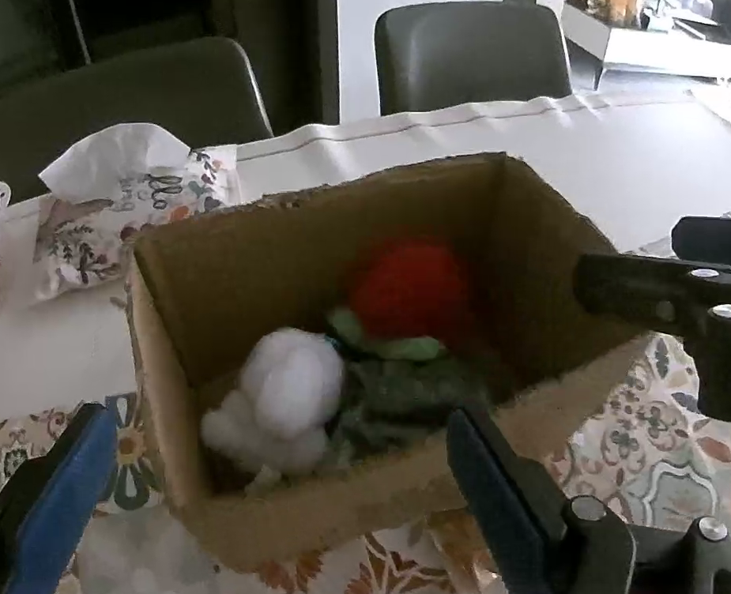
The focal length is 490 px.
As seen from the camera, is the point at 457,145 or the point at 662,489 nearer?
the point at 662,489

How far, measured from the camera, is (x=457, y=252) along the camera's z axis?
33.2 cm

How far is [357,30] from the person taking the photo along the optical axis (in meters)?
1.285

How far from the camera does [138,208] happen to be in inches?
14.67

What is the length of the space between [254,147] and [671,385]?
1.632 ft

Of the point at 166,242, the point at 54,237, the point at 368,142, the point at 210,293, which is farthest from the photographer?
the point at 368,142

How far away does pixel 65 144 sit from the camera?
0.457 metres

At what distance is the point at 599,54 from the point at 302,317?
2.655 metres

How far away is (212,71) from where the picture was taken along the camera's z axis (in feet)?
1.618

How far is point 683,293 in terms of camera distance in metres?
0.096

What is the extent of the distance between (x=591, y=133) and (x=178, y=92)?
542mm

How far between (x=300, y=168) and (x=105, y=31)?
3.776ft

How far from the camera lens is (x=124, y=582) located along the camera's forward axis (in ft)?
0.791

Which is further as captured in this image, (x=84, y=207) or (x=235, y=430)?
(x=84, y=207)

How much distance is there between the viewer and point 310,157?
1.711ft

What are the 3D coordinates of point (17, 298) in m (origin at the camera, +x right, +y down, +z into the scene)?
(-0.324, 0.004, 0.373)

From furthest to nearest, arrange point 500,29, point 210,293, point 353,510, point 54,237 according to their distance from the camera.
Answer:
1. point 500,29
2. point 54,237
3. point 210,293
4. point 353,510

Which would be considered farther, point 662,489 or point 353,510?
point 662,489

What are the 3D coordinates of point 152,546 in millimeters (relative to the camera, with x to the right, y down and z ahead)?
(-129, 163, 260)

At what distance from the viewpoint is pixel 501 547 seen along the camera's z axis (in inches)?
3.34

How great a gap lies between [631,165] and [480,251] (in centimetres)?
37.9

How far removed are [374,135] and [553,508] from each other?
1.733ft

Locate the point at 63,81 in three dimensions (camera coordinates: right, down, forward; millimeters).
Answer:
(-337, -250, 438)
